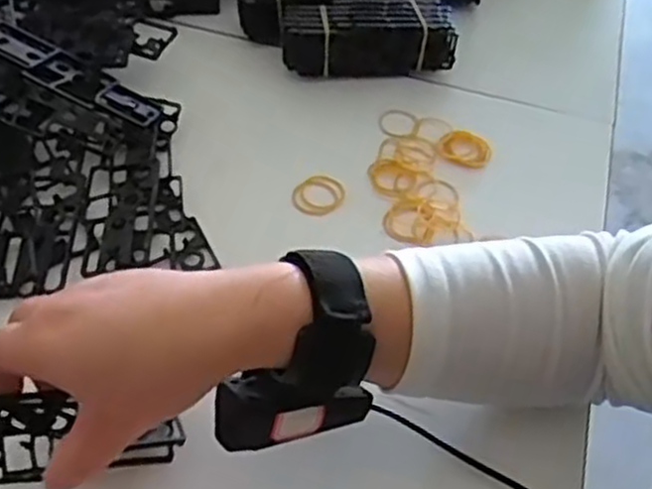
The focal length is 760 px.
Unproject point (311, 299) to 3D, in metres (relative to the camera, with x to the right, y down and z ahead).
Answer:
(-0.006, 0.022, 0.317)

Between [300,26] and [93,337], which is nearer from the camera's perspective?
[93,337]

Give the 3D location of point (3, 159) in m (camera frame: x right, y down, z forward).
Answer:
(-0.204, -0.055, 0.517)

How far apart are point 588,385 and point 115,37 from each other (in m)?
0.397

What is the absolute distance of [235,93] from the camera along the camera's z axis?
22.22 inches

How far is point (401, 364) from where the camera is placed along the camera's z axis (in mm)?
347

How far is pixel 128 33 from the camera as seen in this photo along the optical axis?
0.565 m

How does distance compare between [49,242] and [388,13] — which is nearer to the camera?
[49,242]

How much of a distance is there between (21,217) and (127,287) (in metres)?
0.195

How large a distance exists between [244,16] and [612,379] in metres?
0.402

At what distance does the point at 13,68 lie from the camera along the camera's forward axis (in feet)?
1.688

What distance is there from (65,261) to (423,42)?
0.296 m

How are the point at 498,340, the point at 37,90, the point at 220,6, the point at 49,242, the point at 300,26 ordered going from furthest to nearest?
the point at 220,6, the point at 300,26, the point at 37,90, the point at 49,242, the point at 498,340

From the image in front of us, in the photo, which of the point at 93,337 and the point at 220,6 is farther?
the point at 220,6

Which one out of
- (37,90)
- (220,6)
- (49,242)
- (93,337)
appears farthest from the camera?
(220,6)

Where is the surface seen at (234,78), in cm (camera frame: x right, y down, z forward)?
(-6.6, -12.3, 57.6)

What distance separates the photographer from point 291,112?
0.559m

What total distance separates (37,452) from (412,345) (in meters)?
0.177

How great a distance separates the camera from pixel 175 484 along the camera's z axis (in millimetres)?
385

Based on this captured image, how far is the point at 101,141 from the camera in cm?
51.5

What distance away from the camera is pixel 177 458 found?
38.6cm

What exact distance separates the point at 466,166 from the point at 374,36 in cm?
12.1

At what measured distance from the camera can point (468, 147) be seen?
54.1 cm
